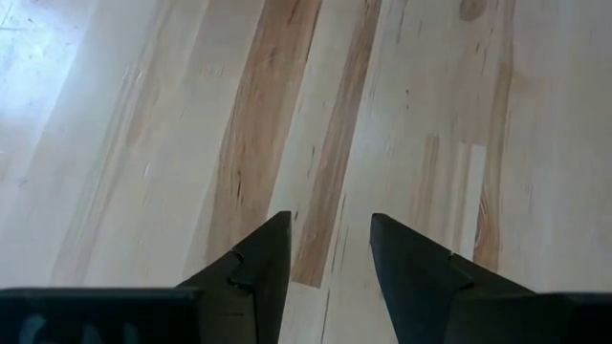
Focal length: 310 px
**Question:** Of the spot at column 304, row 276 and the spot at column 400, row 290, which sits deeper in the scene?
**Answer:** the spot at column 304, row 276

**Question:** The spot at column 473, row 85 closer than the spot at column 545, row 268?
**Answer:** no

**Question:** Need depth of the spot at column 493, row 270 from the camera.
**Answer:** 19.0 centimeters

